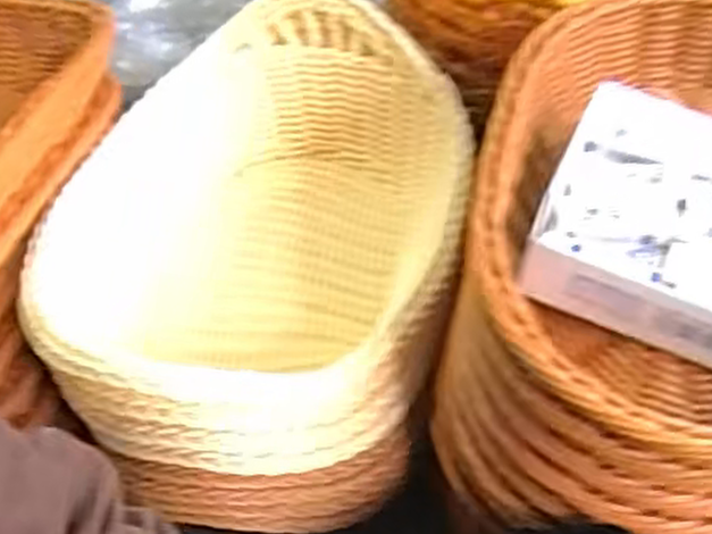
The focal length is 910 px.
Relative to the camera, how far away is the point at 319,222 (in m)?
0.595

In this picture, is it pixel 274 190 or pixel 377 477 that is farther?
pixel 274 190

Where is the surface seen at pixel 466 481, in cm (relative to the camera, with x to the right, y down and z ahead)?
(5.8, 11.1, 47.4)

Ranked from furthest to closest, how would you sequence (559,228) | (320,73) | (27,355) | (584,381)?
(320,73) > (27,355) > (559,228) > (584,381)

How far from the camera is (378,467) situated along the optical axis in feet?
1.631

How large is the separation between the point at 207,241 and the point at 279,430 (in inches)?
7.78

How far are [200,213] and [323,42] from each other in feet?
0.473

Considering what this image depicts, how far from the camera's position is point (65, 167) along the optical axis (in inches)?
21.76

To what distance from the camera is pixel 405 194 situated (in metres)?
0.597

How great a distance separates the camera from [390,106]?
1.980ft

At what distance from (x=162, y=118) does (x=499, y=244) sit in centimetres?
30.6

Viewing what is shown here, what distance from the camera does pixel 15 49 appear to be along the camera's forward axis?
23.57 inches

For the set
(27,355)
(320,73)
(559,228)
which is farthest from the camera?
(320,73)

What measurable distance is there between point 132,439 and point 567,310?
0.217 meters

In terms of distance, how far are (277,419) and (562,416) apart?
5.24 inches

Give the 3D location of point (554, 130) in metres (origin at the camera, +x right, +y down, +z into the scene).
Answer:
(0.111, -0.076, 0.498)

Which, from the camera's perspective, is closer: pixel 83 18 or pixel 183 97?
pixel 83 18

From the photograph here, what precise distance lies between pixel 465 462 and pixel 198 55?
1.098ft

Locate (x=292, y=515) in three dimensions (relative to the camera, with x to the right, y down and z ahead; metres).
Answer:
(-0.033, 0.131, 0.484)

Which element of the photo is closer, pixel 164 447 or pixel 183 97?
pixel 164 447

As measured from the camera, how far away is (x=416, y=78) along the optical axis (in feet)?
1.912

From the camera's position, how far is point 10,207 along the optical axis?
0.512 m

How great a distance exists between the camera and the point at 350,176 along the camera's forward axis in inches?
24.82
